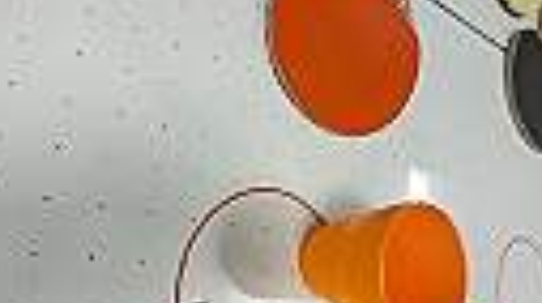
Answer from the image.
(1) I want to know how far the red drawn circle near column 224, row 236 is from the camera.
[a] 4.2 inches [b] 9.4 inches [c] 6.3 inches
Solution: b
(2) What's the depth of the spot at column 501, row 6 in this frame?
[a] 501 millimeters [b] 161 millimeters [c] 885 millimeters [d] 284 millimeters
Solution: a
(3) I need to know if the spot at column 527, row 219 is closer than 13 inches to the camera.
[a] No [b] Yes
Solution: a
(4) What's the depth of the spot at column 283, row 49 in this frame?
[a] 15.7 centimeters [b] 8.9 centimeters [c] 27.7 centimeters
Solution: c
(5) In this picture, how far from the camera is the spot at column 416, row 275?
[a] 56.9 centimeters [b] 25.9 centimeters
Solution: b
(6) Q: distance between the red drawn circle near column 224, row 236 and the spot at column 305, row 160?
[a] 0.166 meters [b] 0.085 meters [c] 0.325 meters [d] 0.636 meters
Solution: b
